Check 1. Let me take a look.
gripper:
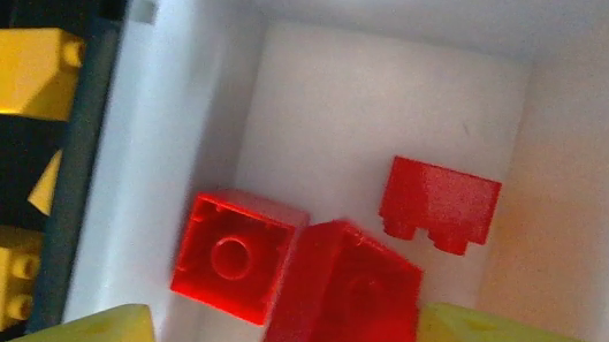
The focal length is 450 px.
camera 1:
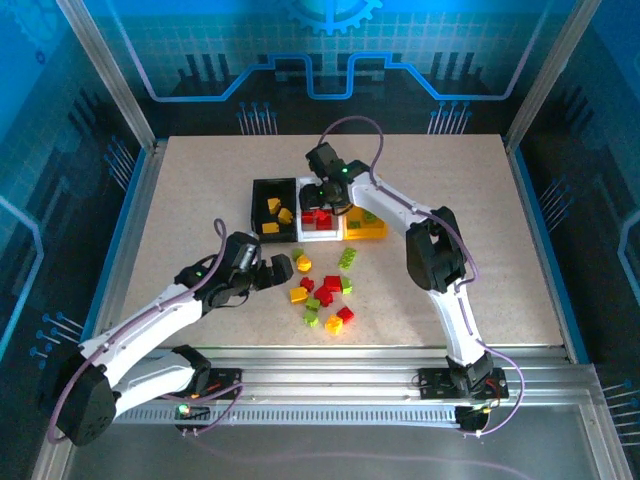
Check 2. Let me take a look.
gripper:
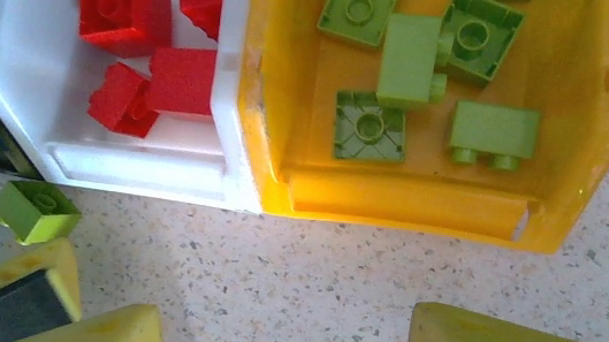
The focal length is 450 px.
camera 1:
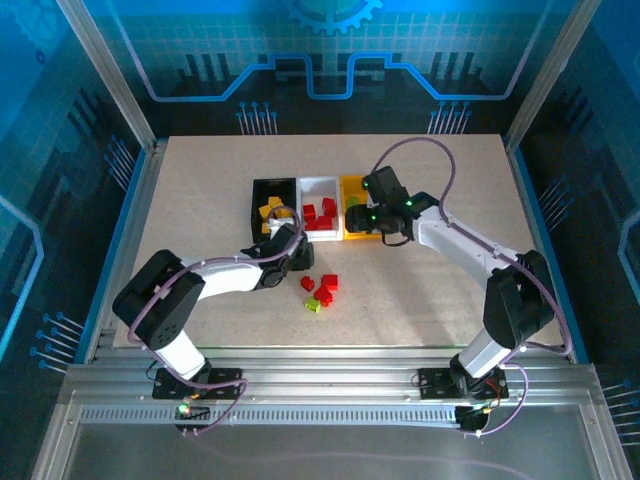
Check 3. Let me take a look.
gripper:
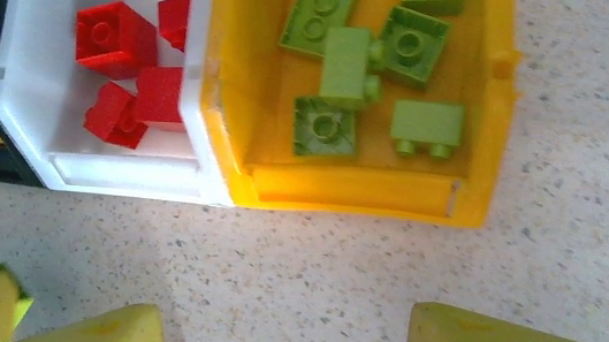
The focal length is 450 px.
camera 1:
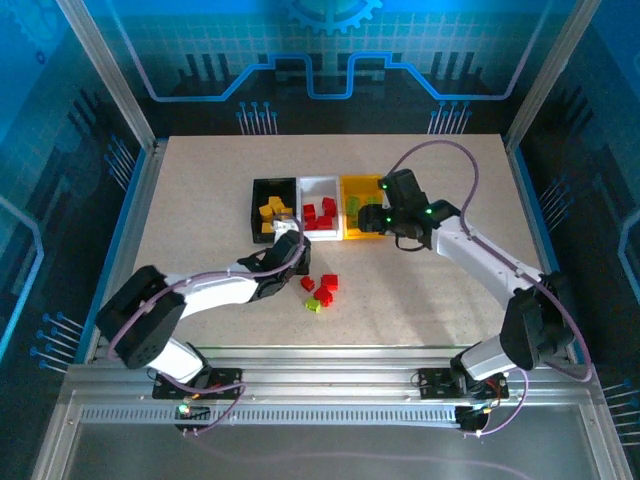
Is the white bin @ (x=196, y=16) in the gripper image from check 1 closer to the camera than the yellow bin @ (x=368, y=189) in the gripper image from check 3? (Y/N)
Y.
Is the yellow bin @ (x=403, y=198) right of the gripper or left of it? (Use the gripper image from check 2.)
Right.
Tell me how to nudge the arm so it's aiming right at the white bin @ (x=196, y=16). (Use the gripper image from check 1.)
2.3 cm to the left, then 5.3 cm up.
